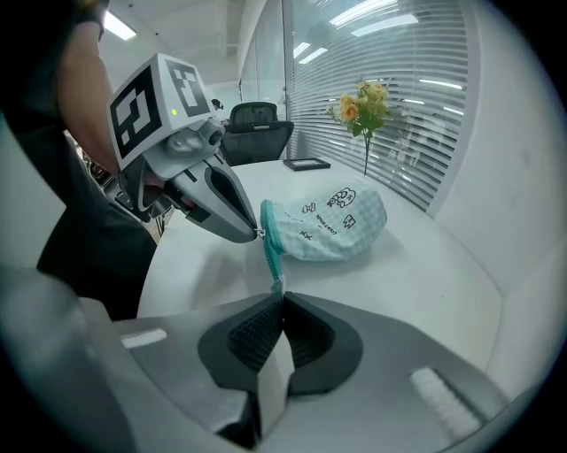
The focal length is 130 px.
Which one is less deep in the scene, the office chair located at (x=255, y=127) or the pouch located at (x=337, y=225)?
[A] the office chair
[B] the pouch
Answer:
B
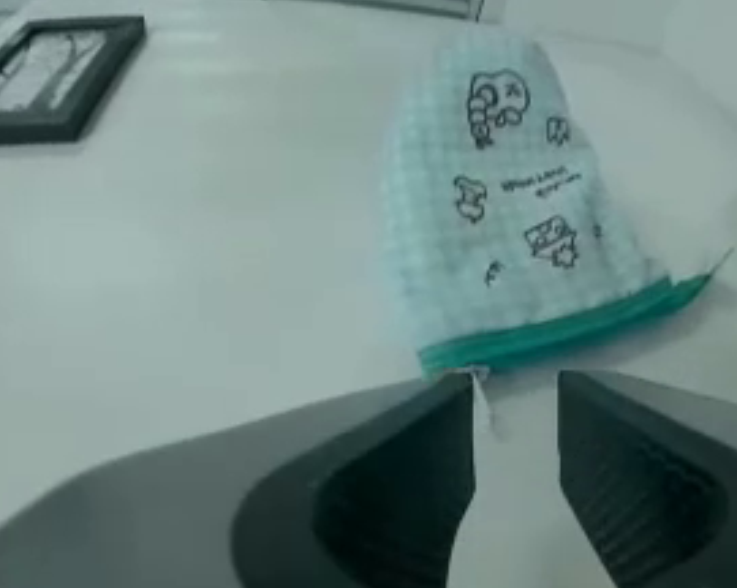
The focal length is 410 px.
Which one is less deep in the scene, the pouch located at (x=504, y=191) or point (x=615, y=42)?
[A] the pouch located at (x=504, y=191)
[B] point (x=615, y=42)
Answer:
A
